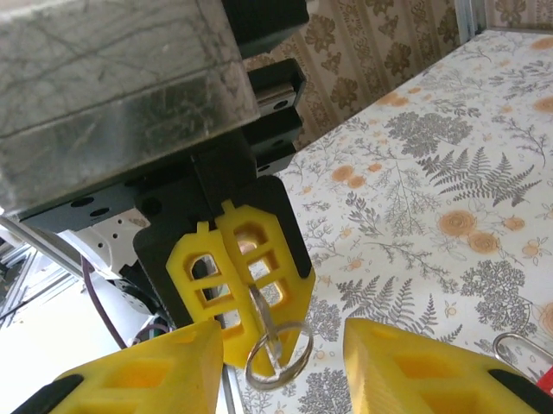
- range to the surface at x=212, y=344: 8 centimeters
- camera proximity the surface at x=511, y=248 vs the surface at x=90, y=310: The surface at x=511, y=248
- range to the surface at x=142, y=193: 11 centimeters
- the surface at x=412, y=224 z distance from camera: 43 centimeters
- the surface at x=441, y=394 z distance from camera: 6 centimeters
